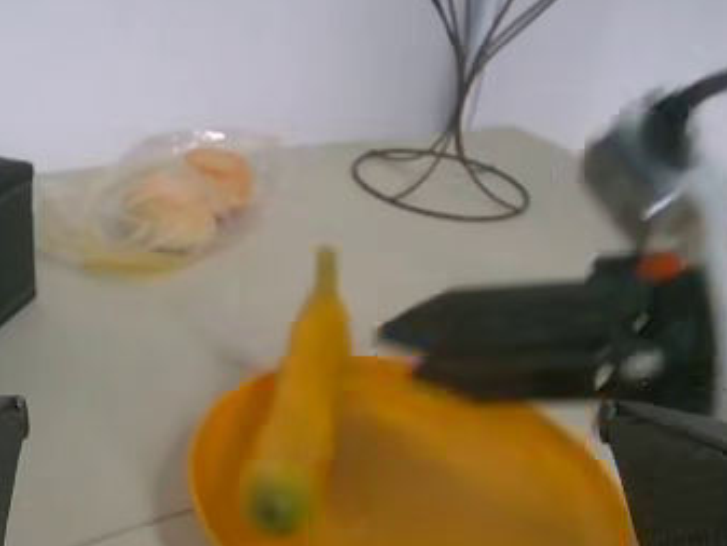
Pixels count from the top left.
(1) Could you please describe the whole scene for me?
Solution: A yellow, banana-like object rests over the edge of an orange bowl on a pale surface, with a dark robotic gripper reaching in from the right. Behind them are a clear plastic bag with orange and pale contents and a dark wire stand with a round base. Parts of the picture are blurred, and dark gripper parts show at the lower edges.
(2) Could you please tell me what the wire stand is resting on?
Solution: The pale tabletop
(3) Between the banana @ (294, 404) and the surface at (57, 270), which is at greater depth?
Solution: the surface at (57, 270)
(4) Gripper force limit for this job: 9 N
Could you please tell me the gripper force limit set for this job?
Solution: The gripper force limit for this job is 9 N.
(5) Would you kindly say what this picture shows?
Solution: It shows a dark robotic gripper near a yellow, banana-like object and an orange bowl on a light-coloured surface.
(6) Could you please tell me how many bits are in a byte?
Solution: Eight bits
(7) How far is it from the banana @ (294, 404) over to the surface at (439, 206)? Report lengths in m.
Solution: roughly 0.442 m
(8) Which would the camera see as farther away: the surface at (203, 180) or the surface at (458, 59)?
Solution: the surface at (458, 59)
